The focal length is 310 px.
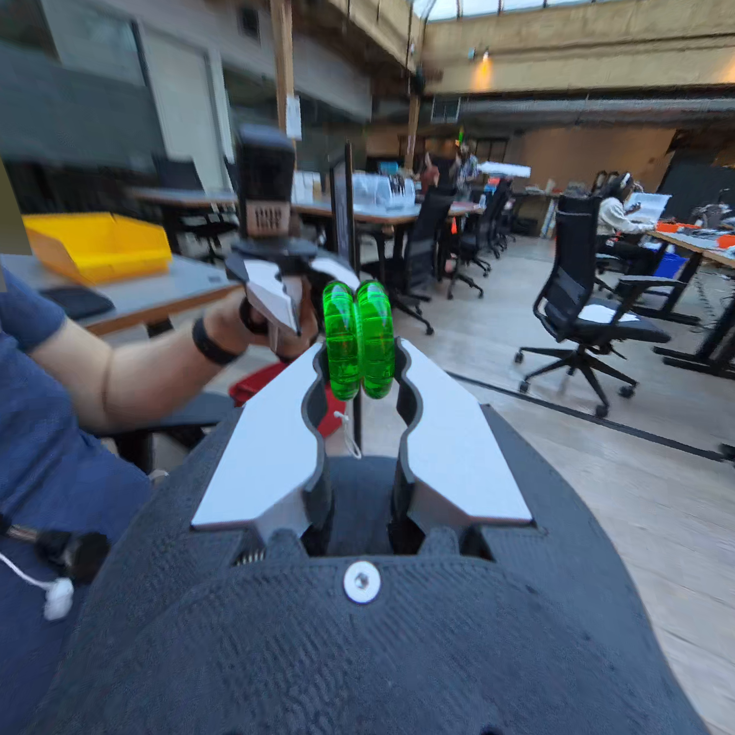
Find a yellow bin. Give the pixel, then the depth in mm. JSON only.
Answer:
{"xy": [99, 242], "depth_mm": 900}

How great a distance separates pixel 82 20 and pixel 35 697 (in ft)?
19.027

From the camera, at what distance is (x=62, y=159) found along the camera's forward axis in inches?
137.41

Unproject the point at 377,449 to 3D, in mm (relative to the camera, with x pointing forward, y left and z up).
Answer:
(1335, -42, -357)

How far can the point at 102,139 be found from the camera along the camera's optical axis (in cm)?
373.3

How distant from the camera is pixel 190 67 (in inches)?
170.61

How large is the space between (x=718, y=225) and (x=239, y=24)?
6.724 meters

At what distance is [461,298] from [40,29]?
5.050 m

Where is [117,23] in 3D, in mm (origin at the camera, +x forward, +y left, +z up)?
(3562, 2886, 3974)

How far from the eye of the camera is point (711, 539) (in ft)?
3.467

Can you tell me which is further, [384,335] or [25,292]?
[25,292]

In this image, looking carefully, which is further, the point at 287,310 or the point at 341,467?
the point at 341,467

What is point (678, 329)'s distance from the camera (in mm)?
2844

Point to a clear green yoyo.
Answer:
(357, 338)

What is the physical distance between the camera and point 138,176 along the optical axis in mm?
4181

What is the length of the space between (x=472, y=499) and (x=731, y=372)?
315.3 centimetres

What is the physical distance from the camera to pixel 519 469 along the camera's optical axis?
0.240ft

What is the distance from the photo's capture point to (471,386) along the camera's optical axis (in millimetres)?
1811

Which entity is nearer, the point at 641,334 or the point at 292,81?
the point at 641,334
